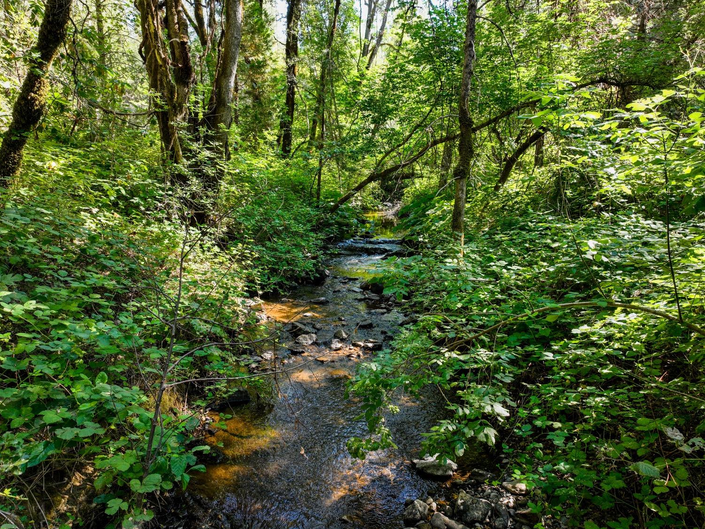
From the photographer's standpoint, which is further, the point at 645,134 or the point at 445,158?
the point at 445,158

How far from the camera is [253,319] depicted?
4.61m

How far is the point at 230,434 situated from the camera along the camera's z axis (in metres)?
4.04

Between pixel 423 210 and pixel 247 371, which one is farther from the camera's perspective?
pixel 423 210

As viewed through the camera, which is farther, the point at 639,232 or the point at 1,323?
the point at 639,232

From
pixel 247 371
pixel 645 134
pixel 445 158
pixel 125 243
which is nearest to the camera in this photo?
pixel 645 134

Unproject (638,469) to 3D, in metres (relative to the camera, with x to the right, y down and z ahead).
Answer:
(1.59, 1.14, 1.82)

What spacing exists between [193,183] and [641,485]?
25.6ft

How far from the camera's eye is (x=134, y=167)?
595 centimetres

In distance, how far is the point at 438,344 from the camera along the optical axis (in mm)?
4587

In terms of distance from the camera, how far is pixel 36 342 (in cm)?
212

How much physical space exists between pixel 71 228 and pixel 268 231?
2796mm

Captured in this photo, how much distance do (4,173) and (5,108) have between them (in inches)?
81.7

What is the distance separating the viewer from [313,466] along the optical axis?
371 cm

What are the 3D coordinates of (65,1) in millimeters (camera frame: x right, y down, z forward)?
(-3201, -2926, 3655)

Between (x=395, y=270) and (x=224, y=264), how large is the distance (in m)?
3.33

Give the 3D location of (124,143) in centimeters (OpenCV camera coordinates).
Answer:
(-493, -261, 709)

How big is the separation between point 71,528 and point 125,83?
14.4 feet

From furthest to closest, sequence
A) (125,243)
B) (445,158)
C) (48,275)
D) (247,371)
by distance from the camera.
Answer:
(445,158) > (247,371) > (125,243) > (48,275)

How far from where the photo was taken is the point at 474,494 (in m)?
3.22

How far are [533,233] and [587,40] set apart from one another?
636 centimetres

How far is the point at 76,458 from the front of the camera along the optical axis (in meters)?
2.24

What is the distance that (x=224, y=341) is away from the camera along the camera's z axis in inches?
160
